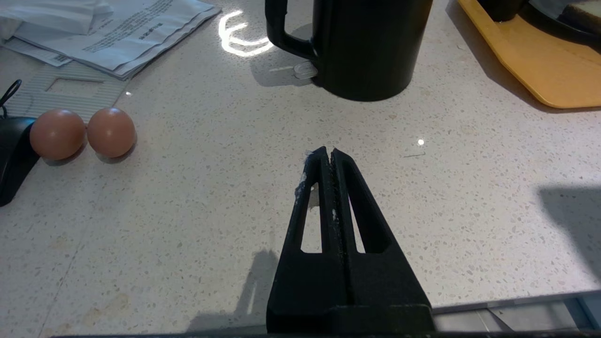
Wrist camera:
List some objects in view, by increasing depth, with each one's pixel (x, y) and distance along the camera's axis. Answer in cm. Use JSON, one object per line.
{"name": "brown egg", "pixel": [57, 134], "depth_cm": 31.9}
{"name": "brown egg", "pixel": [111, 132], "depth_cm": 32.2}
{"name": "black mug", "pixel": [359, 50], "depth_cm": 33.5}
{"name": "white paper sheet", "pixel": [125, 69], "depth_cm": 40.4}
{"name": "yellow tray", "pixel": [559, 72], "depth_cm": 40.7}
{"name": "white paper sheet", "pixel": [55, 59], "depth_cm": 42.7}
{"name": "white paper sheet", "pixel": [117, 39], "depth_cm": 45.6}

